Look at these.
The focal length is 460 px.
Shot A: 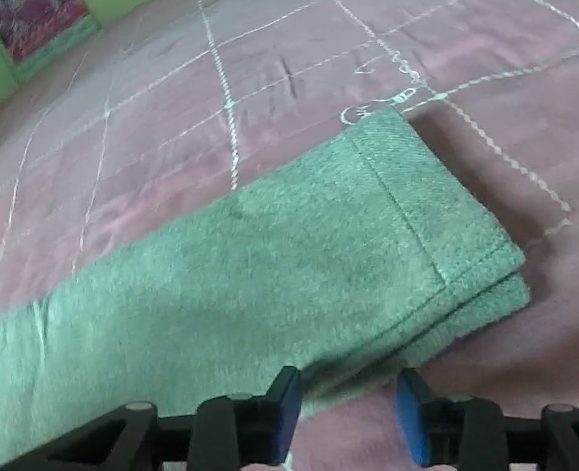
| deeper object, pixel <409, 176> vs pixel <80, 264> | Pixel <80, 264> |
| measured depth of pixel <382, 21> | 39.3 centimetres |
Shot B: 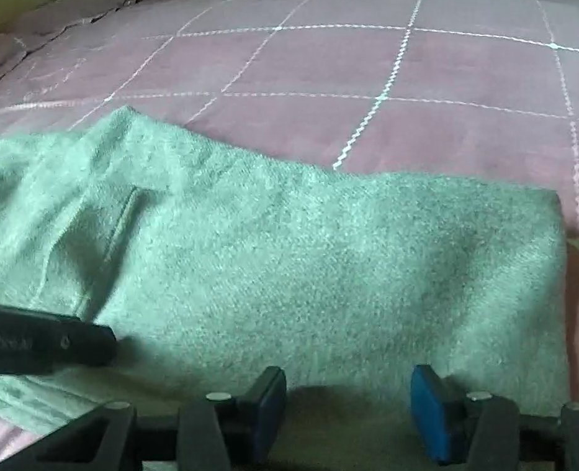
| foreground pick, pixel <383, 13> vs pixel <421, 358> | Pixel <421, 358> |
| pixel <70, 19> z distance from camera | 80.4 centimetres |
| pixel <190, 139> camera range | 30.2 centimetres |
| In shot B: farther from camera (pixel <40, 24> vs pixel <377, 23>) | Pixel <40, 24> |
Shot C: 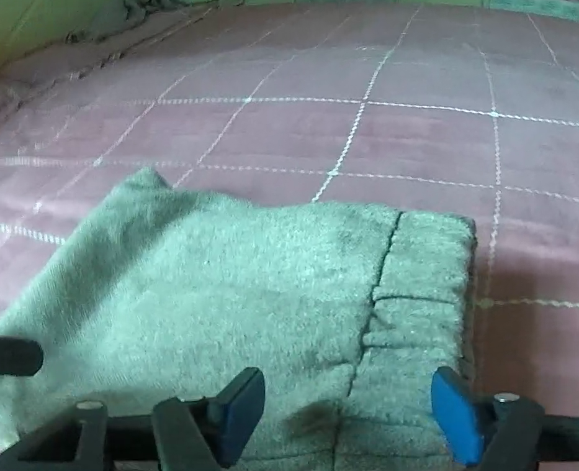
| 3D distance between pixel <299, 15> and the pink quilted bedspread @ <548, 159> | 89.5 centimetres |
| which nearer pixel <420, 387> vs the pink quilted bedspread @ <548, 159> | Pixel <420, 387> |
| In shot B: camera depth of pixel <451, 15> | 46.3 centimetres |
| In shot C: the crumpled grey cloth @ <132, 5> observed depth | 119.6 centimetres |
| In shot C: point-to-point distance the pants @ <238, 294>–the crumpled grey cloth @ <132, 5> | 127.8 centimetres |
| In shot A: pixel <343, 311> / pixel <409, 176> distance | 7.9 centimetres |
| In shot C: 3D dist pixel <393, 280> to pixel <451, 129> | 29.3 centimetres |
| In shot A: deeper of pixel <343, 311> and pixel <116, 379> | Pixel <116, 379> |
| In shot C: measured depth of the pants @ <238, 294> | 23.5 centimetres |
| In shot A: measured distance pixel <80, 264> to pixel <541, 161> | 31.4 centimetres |
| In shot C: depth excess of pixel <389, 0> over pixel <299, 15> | 51.6 centimetres |
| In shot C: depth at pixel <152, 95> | 64.9 centimetres |
